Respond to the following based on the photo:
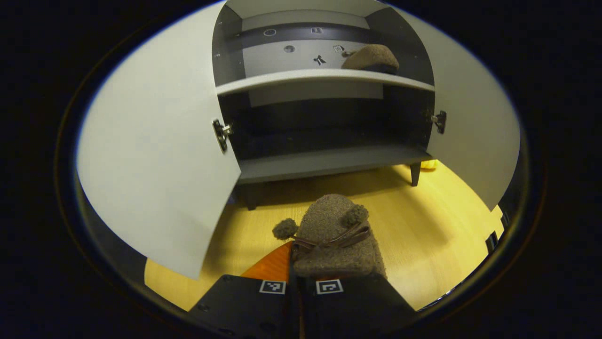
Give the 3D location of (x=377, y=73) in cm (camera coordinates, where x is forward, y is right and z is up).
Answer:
(18.9, 13.7, 19.8)

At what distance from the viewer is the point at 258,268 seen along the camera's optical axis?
0.087 metres

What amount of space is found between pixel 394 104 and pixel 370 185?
0.315 metres

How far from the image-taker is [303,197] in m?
0.391

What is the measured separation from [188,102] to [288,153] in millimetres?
250

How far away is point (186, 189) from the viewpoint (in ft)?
0.463

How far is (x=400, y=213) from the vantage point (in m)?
0.287

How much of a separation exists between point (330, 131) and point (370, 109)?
0.666 ft

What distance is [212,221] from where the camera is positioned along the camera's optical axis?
183 millimetres

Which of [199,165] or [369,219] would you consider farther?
[369,219]

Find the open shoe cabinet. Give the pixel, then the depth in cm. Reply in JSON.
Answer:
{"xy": [324, 75], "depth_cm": 19.6}

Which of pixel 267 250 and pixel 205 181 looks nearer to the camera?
pixel 205 181

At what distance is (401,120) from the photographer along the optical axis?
1.193 feet

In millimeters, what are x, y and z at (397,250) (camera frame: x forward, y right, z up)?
(212, 192, -177)

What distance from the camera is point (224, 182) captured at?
0.769 feet

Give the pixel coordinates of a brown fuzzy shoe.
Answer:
(336,240)

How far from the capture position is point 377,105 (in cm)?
45.8

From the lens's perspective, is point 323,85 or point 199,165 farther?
point 323,85

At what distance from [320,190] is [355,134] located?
21.1cm
